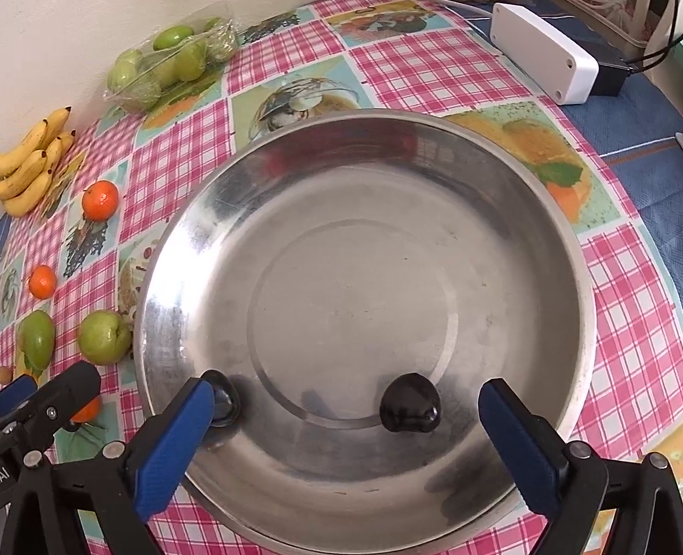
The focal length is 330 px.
- Does this frame include the steel bowl? Write 1 for yes and 0 for no.
- 1
- Find the real distance, not the image one, between pixel 355,192 and pixel 230,291.
- 3.8 inches
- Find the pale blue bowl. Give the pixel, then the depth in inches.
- can't see any pale blue bowl
- What is the distance between the camera and pixel 476,520?
- 3.6 inches
